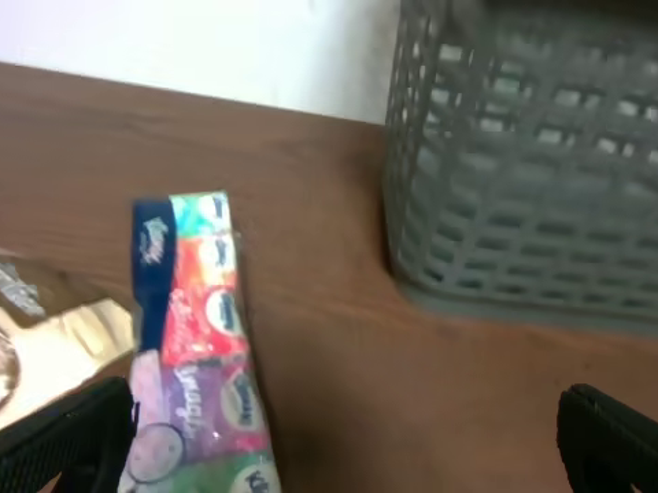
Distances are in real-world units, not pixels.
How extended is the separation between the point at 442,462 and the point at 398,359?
0.080 meters

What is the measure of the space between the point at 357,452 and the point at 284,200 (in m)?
0.264

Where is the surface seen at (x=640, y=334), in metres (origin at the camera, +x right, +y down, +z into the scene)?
(0.285, 0.081, 0.391)

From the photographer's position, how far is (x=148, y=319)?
10.53 inches

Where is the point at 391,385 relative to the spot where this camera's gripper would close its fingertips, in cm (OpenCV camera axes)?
(4.3, 6.8, 22.8)

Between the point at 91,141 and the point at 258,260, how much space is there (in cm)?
25.4

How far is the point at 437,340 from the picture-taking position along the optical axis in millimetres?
360

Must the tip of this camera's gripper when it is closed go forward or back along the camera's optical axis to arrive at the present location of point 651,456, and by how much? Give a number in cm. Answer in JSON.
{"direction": "back", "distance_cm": 3.1}

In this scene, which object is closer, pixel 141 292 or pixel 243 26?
pixel 141 292

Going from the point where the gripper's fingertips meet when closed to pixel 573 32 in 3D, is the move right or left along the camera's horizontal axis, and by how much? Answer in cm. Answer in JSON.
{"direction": "right", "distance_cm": 10.9}

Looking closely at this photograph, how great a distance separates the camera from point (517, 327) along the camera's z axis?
0.382 meters

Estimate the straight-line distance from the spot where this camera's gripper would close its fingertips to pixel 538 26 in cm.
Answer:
19.3

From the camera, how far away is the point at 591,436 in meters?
0.080

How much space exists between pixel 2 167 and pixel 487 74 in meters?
0.453

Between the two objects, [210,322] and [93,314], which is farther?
[93,314]

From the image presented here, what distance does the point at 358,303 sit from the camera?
14.85 inches

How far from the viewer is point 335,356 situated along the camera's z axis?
336 millimetres

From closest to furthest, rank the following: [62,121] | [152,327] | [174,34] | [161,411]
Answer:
[161,411], [152,327], [62,121], [174,34]

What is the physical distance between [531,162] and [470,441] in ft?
0.623

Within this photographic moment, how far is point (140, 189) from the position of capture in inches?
17.56

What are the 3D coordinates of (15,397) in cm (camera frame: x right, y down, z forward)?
(-19.0, 9.2, 27.6)

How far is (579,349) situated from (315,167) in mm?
329

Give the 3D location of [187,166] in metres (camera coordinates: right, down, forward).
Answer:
(-0.153, -0.087, 0.487)

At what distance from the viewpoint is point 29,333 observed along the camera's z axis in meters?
0.284

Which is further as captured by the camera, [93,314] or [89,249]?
[89,249]

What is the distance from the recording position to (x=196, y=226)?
0.335 m

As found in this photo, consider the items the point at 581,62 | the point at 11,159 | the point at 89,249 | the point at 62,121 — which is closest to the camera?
the point at 581,62
